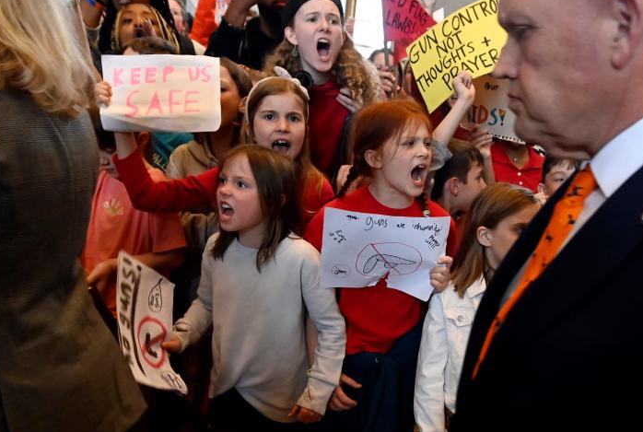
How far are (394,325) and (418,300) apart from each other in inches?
4.5

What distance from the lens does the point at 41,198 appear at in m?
1.13

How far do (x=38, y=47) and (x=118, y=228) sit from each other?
117 centimetres

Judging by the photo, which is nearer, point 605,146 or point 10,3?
point 605,146

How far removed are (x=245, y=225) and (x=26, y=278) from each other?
861mm

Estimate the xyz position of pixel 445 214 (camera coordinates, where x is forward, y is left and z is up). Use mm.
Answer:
(2120, -394, 5)

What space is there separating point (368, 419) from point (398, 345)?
0.80 ft

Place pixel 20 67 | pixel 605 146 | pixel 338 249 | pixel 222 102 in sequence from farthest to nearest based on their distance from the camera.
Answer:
1. pixel 222 102
2. pixel 338 249
3. pixel 20 67
4. pixel 605 146

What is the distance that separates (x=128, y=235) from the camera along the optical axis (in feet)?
7.31

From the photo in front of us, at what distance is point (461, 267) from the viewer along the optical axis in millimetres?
1978

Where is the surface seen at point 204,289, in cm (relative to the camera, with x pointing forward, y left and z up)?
(210, 38, -24)

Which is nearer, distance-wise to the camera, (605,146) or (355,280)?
(605,146)

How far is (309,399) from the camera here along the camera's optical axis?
194 centimetres

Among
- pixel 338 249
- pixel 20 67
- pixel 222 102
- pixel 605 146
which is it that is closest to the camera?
pixel 605 146

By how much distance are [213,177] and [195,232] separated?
24cm

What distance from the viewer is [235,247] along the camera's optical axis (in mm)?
2015

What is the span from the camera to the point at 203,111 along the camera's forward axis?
204 centimetres

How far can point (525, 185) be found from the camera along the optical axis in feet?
9.36

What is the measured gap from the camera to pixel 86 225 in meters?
1.30

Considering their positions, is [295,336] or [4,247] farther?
[295,336]

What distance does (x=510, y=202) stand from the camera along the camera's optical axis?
194cm

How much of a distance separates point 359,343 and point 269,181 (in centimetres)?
57

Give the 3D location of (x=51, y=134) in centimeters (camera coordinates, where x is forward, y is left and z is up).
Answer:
(116, 49, 15)
